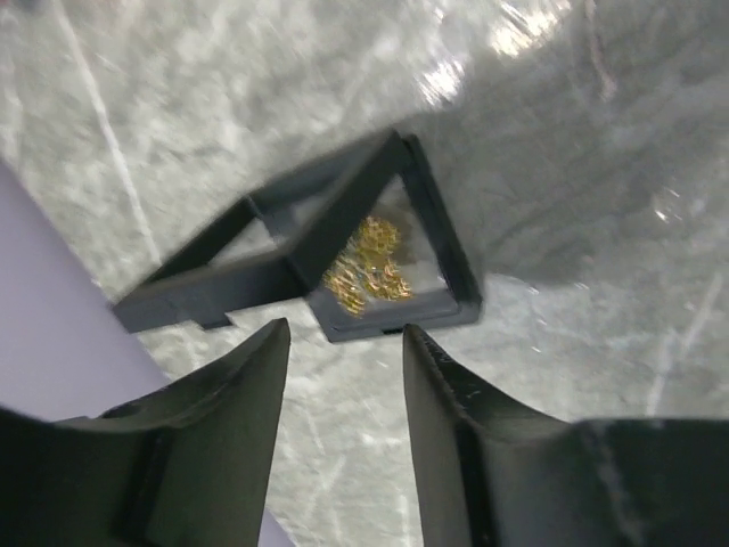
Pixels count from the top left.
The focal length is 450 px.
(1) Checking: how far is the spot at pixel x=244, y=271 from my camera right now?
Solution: 3.6 in.
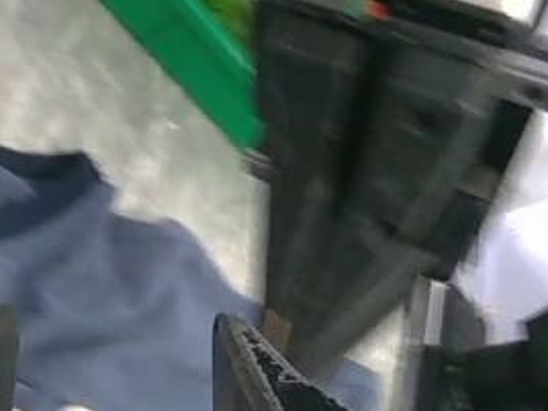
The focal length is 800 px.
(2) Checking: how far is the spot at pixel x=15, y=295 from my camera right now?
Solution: 15.1 in.
